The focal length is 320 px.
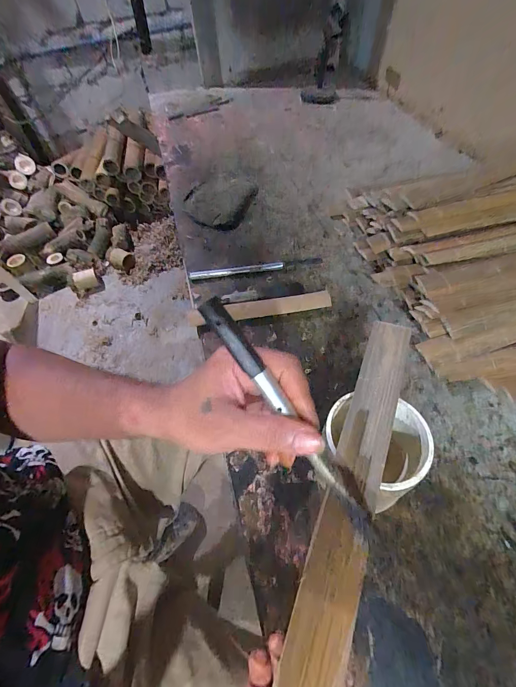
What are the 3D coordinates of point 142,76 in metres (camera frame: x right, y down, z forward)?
(-0.549, -1.273, 1.528)

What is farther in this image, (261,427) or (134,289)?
(134,289)

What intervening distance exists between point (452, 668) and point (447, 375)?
30.6 cm

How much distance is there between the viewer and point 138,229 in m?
1.446

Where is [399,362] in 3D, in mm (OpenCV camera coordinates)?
(150, 20, 338)

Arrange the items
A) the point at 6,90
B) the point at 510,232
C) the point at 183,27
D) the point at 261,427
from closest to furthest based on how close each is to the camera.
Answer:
1. the point at 261,427
2. the point at 510,232
3. the point at 183,27
4. the point at 6,90

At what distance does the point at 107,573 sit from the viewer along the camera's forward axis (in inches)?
13.51

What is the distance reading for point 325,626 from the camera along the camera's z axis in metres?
0.212

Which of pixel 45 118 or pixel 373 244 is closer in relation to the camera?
pixel 373 244

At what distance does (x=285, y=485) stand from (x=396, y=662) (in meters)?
0.181

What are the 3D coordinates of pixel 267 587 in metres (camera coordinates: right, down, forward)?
(0.010, 0.251, 0.329)

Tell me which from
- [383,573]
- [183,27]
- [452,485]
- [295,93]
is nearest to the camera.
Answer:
[383,573]

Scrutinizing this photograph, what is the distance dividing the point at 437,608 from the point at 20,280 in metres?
1.530

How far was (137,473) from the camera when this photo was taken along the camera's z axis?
0.477 m

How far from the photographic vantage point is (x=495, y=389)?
1.438ft

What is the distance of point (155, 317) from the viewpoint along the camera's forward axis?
3.957ft

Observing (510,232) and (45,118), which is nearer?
(510,232)

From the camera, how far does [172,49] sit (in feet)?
4.620

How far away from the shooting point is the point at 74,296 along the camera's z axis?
1.252m

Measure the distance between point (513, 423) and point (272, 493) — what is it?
328 millimetres

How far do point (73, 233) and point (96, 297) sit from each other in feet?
1.054

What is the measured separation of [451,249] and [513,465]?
1.031ft

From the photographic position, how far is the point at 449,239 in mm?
498
